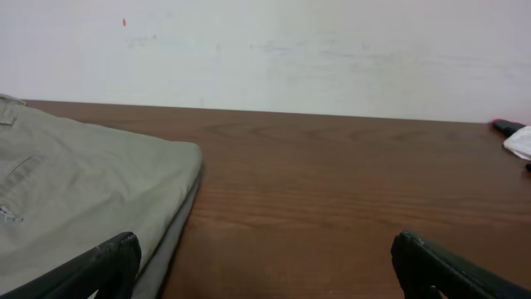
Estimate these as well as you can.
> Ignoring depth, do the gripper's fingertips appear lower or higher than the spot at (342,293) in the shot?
Higher
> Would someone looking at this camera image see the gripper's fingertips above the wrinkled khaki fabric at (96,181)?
No
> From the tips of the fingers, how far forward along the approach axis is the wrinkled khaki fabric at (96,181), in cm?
17.8 cm
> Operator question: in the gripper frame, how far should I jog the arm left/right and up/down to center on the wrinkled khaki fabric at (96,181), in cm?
Left 18.8 cm / down 8.9 cm
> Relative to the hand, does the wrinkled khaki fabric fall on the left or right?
Left
